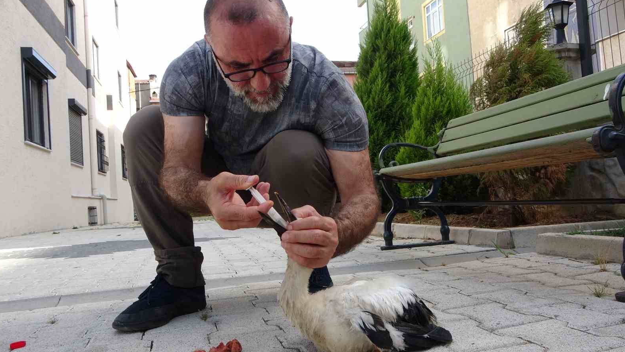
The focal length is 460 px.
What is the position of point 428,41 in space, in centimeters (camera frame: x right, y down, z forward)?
(482, -556, 1917)

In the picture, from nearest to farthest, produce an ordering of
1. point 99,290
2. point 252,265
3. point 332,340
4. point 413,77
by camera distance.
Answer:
point 332,340, point 99,290, point 252,265, point 413,77

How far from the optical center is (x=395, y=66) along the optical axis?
832cm

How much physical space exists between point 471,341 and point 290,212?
959 mm

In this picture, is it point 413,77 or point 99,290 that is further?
point 413,77

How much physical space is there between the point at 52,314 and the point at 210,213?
4.70 ft

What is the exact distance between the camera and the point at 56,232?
390 inches

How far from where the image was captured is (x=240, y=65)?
86.3 inches

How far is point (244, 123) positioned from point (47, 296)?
1.99 metres

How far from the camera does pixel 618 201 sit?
9.63 ft

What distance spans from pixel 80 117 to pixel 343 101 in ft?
46.4

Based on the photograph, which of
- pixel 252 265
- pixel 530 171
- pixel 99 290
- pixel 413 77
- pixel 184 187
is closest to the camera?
pixel 184 187

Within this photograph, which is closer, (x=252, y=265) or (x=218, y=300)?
(x=218, y=300)

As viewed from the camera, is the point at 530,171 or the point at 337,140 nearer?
the point at 337,140

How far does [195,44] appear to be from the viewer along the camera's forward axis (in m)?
2.67

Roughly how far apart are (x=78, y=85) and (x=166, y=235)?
1345 cm

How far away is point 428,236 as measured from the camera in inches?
213

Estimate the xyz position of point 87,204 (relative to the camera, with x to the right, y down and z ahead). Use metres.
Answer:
(-6.79, 0.86, 13.98)

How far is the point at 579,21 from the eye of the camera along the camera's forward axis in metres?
6.11

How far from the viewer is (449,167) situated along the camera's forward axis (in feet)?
11.5

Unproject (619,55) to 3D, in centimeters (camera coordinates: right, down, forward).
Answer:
(654, -256, 984)

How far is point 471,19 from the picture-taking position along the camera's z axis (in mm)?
16043

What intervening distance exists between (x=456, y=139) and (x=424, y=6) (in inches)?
649
